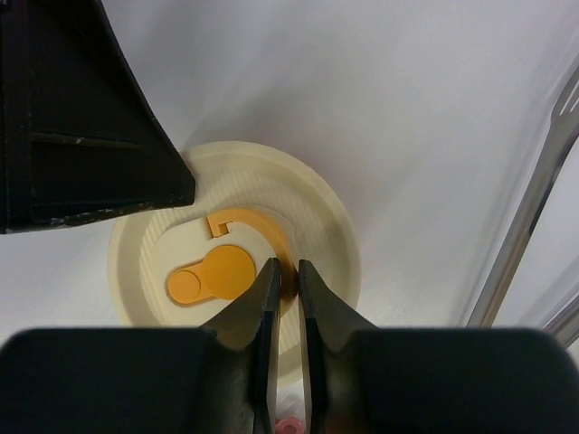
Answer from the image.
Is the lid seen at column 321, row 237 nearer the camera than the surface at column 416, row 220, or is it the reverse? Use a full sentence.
Between the surface at column 416, row 220 and the lid seen at column 321, row 237, the nearer to the camera turns out to be the lid seen at column 321, row 237.

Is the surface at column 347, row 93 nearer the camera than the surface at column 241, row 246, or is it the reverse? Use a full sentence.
Between the surface at column 241, row 246 and the surface at column 347, row 93, the nearer to the camera turns out to be the surface at column 241, row 246.

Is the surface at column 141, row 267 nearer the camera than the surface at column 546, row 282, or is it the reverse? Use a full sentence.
Between the surface at column 546, row 282 and the surface at column 141, row 267, the nearer to the camera turns out to be the surface at column 141, row 267.

